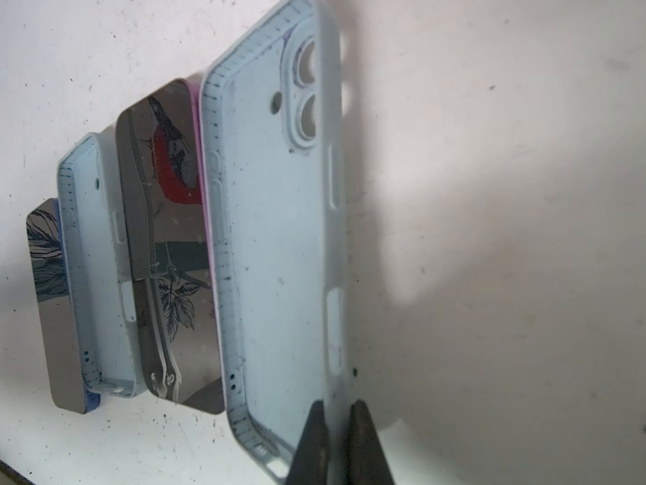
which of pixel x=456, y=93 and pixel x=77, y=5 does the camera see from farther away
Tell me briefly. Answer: pixel x=77, y=5
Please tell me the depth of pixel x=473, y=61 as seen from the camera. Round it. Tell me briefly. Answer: Approximately 8 cm.
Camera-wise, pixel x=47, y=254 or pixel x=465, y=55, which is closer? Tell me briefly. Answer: Pixel x=465, y=55 is nearer the lens.
